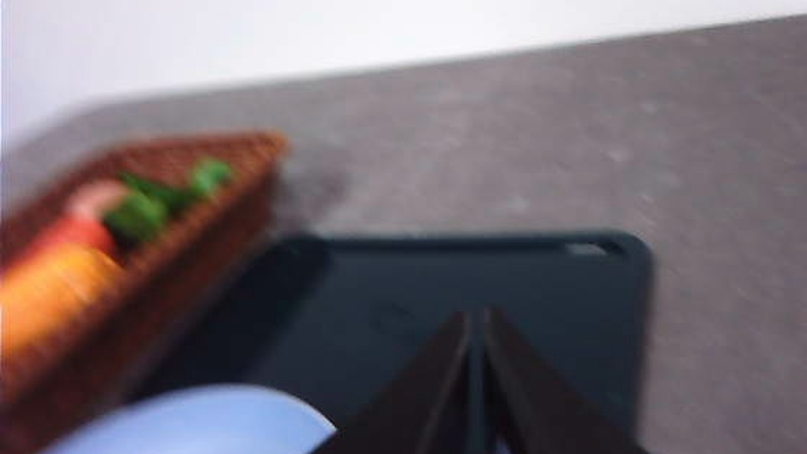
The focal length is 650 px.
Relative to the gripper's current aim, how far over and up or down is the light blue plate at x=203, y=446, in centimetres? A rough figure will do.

Slide 12 cm left and 16 cm down.

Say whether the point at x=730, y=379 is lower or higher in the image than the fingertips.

The point at x=730, y=379 is lower in the image.

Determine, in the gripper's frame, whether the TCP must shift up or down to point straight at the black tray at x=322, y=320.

It's down in the gripper's frame.

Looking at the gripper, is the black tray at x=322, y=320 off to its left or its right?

Going by the photo, left.

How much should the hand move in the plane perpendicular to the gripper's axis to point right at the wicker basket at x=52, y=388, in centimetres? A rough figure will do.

Approximately 21 cm left and 14 cm down.

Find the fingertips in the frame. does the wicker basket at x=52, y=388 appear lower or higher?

The wicker basket at x=52, y=388 is lower in the frame.

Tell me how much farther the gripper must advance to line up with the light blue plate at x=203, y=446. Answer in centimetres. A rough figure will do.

13 cm in the pointing direction.

